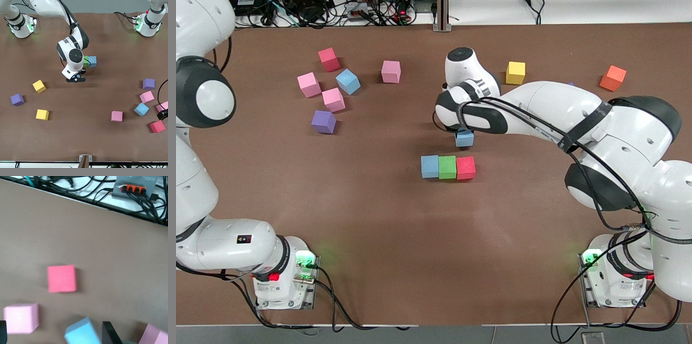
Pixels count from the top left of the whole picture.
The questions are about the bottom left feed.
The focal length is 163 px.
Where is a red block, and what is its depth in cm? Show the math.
Location: (62, 278)
Edge pixels: (47, 279), (75, 278)
Span in pixels = sqrt((75 - 47)**2 + (279 - 278)**2) = 28 px
True span ~ 6.4 cm
Depth = focal length * true span / span in pixels = 163 * 6.4 / 28 = 37.3 cm
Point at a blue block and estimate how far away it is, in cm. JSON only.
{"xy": [83, 338], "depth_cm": 35.3}
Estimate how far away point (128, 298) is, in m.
0.405
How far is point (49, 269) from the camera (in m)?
0.372
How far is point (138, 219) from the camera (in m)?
0.415
